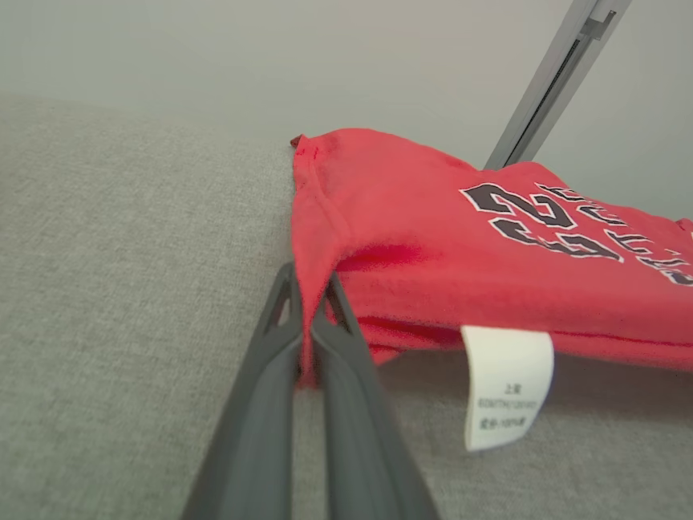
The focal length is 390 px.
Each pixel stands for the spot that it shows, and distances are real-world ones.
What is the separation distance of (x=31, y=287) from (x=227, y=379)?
86 millimetres

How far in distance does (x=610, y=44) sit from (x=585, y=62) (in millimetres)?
34

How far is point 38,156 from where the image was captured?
0.689 feet

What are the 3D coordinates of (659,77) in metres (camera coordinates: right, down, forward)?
(0.425, -0.248, 0.539)

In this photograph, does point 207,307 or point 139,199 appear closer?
point 207,307

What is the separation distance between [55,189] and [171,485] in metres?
0.165

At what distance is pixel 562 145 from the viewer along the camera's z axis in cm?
61.0

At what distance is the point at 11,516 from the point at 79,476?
1.7 cm

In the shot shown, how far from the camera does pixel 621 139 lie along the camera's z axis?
0.597m

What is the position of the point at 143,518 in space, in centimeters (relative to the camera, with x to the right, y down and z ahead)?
(-5.4, 6.9, 10.0)

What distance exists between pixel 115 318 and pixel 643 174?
29.71 inches

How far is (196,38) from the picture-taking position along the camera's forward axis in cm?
51.2

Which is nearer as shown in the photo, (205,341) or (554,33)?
(205,341)

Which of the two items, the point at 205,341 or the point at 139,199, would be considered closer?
the point at 205,341

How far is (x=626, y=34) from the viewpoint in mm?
508

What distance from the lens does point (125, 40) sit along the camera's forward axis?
515 millimetres

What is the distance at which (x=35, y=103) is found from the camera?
0.856 ft

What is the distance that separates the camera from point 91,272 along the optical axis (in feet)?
0.508

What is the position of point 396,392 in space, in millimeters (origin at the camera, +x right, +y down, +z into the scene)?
(18, 49, 148)

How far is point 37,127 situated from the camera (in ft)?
0.768

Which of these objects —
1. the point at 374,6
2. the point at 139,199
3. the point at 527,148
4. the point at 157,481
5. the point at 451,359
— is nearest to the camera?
the point at 157,481

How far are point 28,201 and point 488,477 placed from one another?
0.758 ft

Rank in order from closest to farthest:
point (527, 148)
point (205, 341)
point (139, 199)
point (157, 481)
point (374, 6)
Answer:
point (157, 481)
point (205, 341)
point (139, 199)
point (374, 6)
point (527, 148)
